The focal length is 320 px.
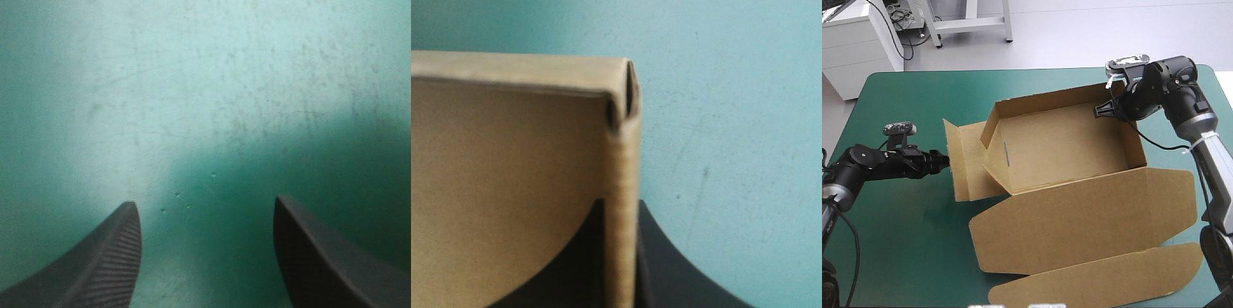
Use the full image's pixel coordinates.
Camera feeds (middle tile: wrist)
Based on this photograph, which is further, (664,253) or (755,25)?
(755,25)

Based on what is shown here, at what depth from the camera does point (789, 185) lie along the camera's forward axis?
32.2cm

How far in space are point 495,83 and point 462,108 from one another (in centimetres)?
2.1

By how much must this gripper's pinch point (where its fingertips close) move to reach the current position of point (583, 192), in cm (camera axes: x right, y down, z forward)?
(-1.8, -0.4, 4.1)

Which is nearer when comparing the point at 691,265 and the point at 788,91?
the point at 691,265

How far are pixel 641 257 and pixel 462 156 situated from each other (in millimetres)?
117

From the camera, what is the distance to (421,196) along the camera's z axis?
16.7 cm

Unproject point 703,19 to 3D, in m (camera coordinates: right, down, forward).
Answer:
(0.091, -0.126, 0.335)

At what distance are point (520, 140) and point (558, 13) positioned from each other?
0.221m

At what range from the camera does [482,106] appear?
0.152m

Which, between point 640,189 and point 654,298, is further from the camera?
point 640,189

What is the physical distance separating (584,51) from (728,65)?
0.491 feet

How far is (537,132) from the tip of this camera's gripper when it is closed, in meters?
0.062

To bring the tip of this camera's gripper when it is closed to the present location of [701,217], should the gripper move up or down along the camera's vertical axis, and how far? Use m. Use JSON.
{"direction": "down", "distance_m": 0.046}

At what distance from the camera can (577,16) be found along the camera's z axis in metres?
0.333

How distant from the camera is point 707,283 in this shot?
70 mm

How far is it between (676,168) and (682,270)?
25.1cm

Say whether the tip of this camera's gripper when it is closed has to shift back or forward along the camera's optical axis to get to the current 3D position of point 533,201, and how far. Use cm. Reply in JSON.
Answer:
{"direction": "forward", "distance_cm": 4.3}

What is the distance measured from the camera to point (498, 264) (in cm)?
17.4

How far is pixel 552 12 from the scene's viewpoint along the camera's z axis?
33.4cm

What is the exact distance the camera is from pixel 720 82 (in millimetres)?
330

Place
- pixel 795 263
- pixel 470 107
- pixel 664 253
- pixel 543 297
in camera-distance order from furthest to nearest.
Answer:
pixel 795 263 > pixel 470 107 > pixel 664 253 > pixel 543 297

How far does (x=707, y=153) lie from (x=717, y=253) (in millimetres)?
99

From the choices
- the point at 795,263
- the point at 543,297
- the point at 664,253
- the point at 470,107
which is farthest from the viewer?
the point at 795,263

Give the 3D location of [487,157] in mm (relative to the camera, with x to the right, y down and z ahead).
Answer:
(-64, 9, 159)

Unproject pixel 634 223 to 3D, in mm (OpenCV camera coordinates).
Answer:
(6, 26, 98)

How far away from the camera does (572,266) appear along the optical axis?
7.6cm
